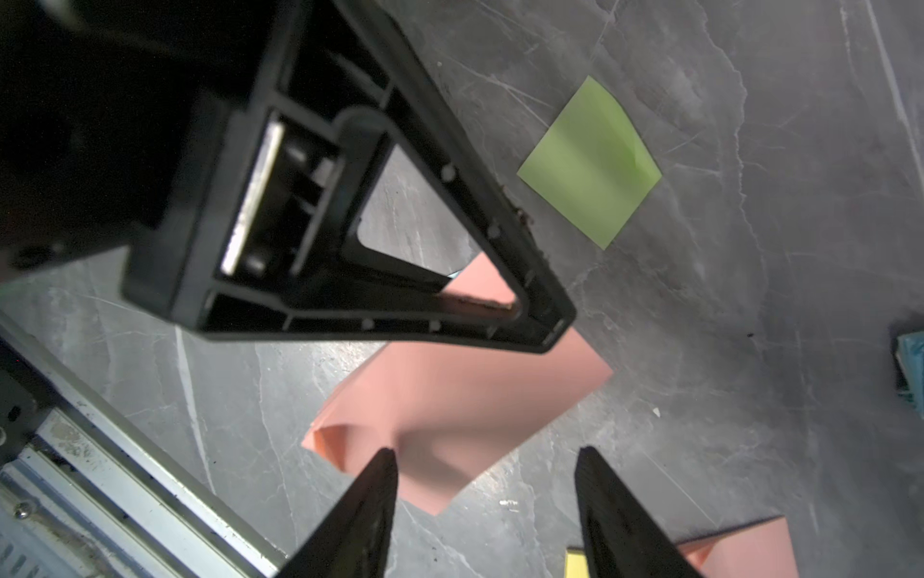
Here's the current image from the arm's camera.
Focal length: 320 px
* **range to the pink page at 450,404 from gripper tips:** 2 cm.
